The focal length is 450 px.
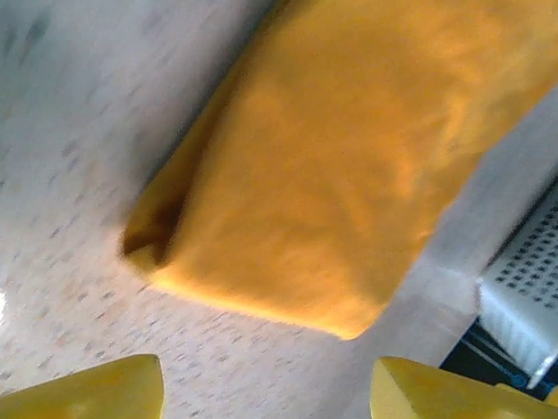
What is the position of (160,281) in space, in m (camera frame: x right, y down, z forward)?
(-0.034, 0.021, 0.125)

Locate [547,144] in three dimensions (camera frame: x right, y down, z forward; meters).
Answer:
(0.255, -0.062, 0.431)

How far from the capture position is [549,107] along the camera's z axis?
0.374 m

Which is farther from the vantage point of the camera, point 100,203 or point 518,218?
point 518,218

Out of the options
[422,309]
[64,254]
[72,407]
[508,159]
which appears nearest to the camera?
[72,407]

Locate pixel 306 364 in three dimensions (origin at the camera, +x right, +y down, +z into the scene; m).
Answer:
(0.018, 0.104, 0.296)

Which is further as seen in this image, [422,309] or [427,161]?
[422,309]

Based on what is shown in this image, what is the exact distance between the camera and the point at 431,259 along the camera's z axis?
365mm

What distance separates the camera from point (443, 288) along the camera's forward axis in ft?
1.440

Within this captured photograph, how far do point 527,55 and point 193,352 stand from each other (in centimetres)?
22.4

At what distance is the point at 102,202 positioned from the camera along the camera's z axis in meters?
0.124

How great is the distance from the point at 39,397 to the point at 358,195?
14.5 centimetres

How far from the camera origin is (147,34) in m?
0.109

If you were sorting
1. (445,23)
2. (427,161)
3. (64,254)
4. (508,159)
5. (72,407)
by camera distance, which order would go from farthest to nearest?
(508,159) > (427,161) > (445,23) > (64,254) > (72,407)

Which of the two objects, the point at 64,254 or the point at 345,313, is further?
the point at 345,313

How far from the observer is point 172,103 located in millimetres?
124

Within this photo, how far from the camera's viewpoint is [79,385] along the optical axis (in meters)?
0.074

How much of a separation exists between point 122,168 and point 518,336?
51.1cm

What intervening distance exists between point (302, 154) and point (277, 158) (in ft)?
0.042

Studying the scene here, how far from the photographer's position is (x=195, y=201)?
0.401 ft

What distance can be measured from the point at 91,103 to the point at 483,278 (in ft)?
1.660

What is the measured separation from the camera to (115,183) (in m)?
0.124

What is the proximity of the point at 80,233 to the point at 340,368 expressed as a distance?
0.905 ft
